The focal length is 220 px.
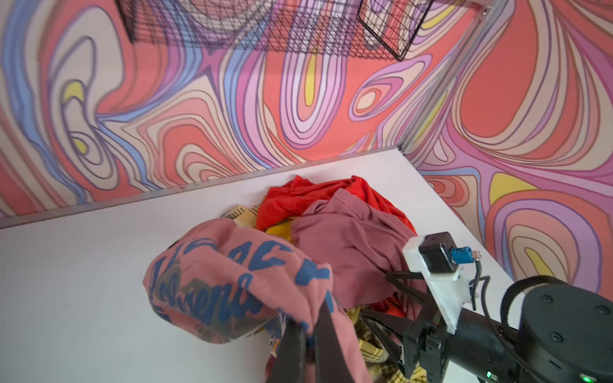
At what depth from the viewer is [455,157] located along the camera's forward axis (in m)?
0.723

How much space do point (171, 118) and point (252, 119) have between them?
0.174 m

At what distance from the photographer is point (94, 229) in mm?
460

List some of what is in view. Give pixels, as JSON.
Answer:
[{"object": "cloth", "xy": [230, 282]}]

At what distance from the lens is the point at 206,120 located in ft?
1.617

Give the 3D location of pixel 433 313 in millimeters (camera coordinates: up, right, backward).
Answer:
(-132, 147, -252)

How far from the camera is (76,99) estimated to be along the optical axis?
37.0 cm

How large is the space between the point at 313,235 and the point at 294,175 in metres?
0.311

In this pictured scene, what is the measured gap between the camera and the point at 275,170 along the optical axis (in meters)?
0.677

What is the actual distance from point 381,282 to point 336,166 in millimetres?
418

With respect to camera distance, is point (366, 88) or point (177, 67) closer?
point (177, 67)

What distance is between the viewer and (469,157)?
26.84 inches

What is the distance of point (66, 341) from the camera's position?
0.353 meters

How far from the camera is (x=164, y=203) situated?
1.726 ft

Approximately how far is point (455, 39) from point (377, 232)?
0.612 metres

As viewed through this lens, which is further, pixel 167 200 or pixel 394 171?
pixel 394 171

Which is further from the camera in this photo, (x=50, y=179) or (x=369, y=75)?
(x=369, y=75)

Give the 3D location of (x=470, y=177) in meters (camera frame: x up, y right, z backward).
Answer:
(0.043, 0.526, -0.690)
